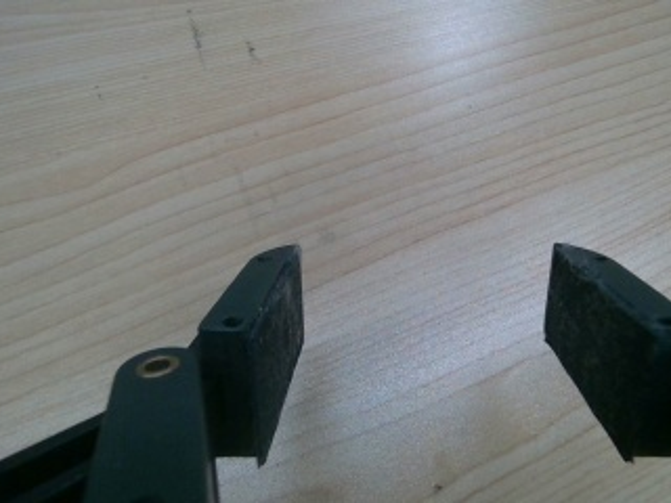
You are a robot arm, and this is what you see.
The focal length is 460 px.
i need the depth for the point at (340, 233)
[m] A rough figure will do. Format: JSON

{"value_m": 0.15}

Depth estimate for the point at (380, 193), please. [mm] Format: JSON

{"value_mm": 159}

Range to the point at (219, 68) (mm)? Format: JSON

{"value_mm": 195}

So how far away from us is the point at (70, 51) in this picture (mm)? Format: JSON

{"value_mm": 204}

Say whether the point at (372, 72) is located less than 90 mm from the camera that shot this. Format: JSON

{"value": false}

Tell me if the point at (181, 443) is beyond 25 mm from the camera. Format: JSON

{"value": true}

